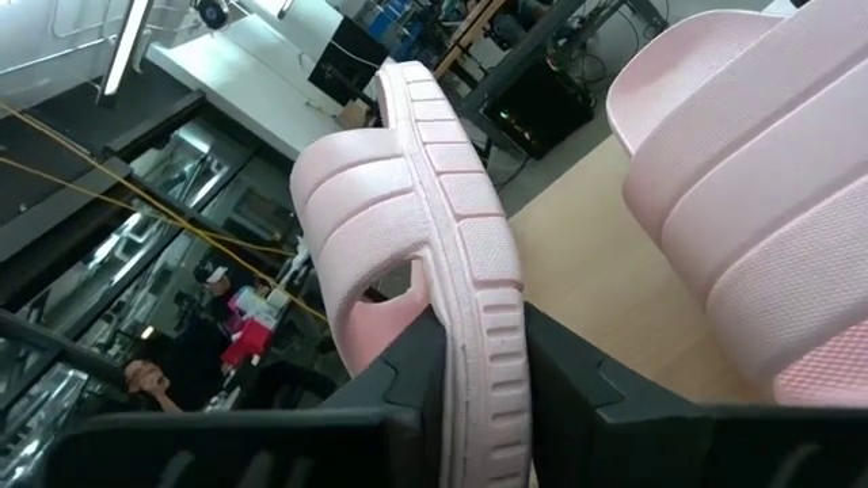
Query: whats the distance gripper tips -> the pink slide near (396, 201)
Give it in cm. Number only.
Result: 3.6
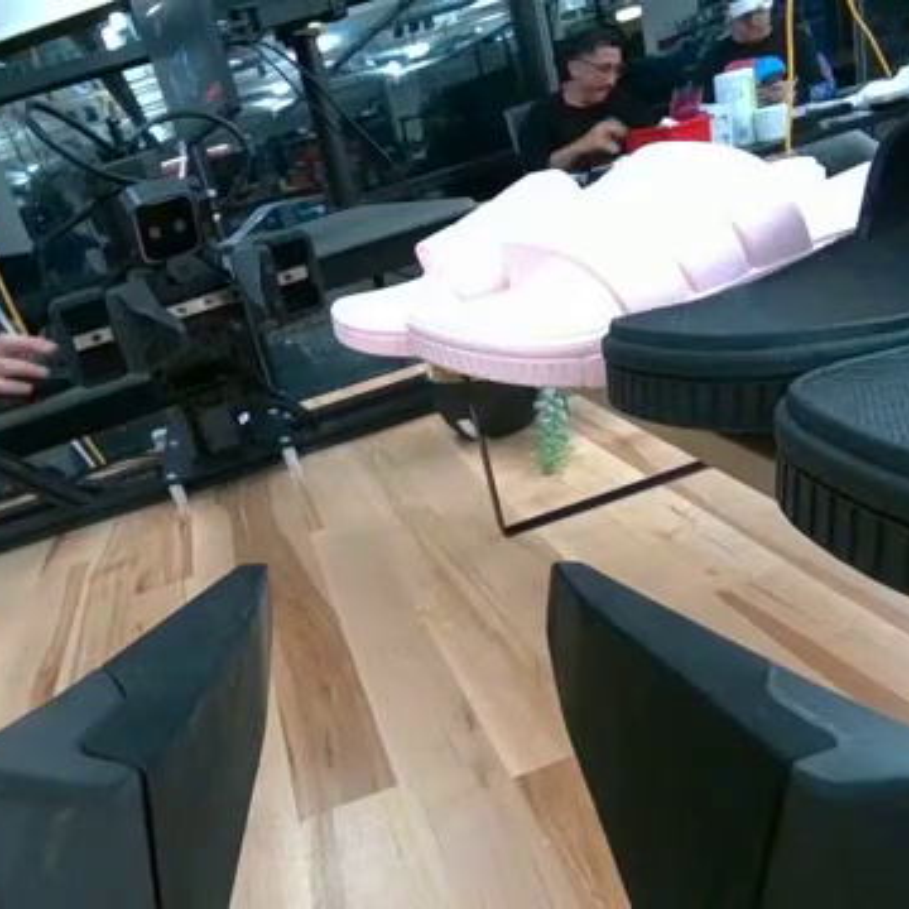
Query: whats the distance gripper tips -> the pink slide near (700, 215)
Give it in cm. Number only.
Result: 21.1
